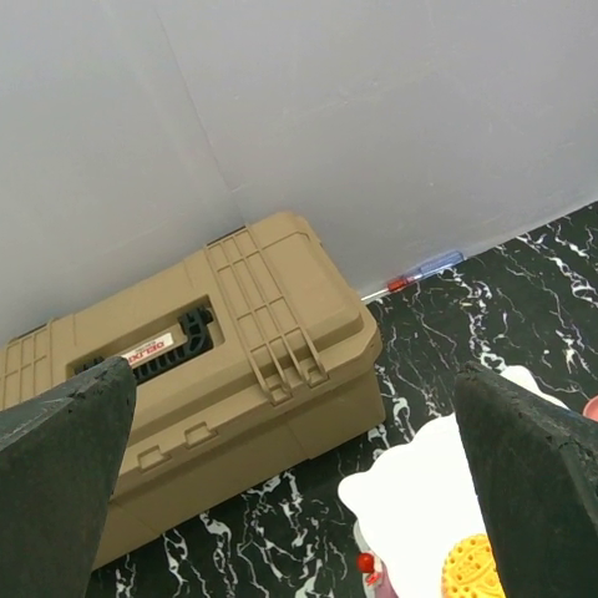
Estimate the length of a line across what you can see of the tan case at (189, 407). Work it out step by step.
Real size ≈ 26.6 cm
Edge pixels: (128, 288), (234, 494)
Size in the image = √((234 - 128)² + (494 - 288)²) = 232 px
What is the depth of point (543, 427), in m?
0.096
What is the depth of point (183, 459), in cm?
51.4
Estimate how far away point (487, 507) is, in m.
0.124
